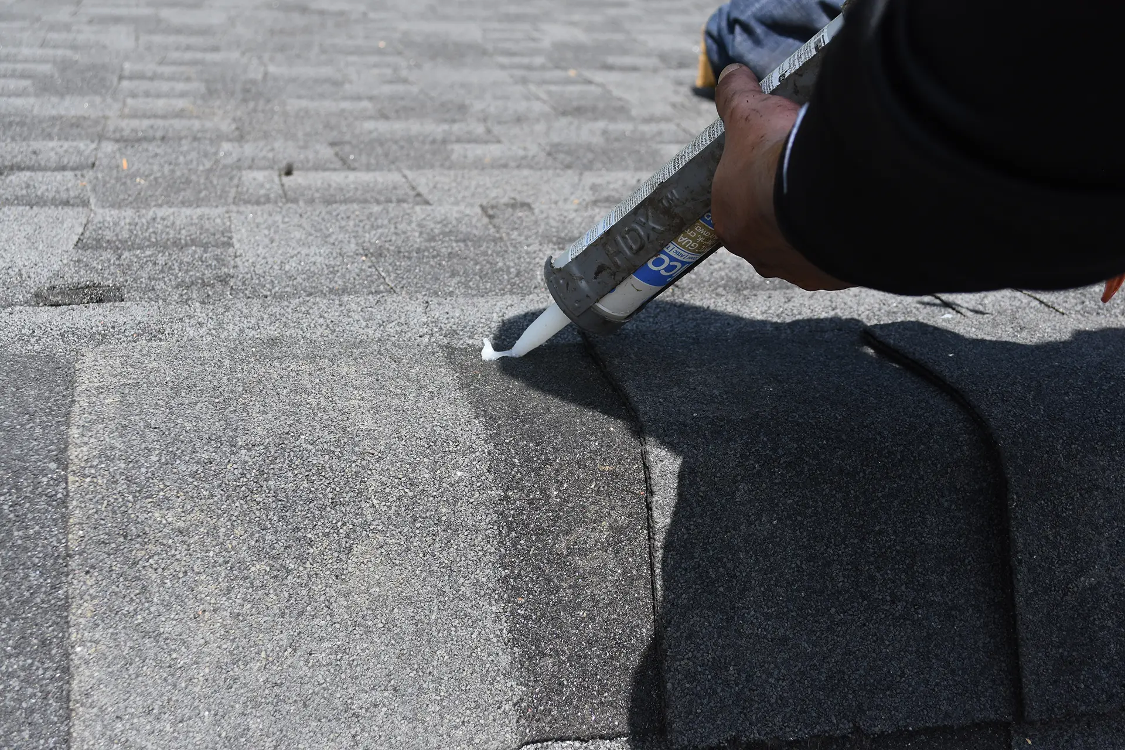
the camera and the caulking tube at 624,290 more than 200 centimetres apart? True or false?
False
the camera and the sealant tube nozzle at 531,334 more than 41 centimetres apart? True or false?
True
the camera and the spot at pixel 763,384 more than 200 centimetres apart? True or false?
False
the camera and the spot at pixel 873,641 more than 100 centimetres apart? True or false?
False
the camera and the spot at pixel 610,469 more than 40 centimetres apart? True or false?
True
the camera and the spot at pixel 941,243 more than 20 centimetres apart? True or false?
True
